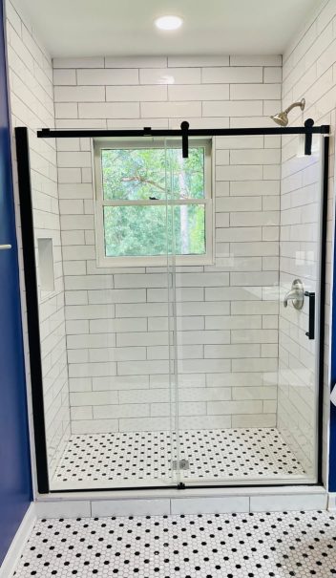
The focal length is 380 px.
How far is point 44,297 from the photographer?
2.14 m

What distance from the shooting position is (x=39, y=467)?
2016 millimetres

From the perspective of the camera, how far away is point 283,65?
2498mm

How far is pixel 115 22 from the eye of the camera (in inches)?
80.7

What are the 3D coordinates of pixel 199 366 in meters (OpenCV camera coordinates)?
(0.22, 0.54, 2.68)

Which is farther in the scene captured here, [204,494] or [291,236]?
[291,236]

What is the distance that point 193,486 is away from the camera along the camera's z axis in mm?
2059

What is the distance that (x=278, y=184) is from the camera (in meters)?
2.50

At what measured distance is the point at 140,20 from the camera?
2.04 metres

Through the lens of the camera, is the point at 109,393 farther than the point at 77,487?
Yes

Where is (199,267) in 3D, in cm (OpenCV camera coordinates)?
(21, -15, 259)

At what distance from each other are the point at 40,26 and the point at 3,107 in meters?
0.76

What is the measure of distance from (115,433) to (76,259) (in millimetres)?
1240

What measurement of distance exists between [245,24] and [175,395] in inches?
90.5

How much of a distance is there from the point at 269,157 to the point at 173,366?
154cm

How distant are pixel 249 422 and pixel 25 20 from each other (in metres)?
2.81

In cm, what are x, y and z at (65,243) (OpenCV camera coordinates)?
(-68, -30, 252)

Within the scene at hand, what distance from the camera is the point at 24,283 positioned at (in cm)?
193

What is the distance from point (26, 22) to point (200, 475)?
263 centimetres

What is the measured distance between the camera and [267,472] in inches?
86.3

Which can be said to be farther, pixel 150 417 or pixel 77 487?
pixel 150 417
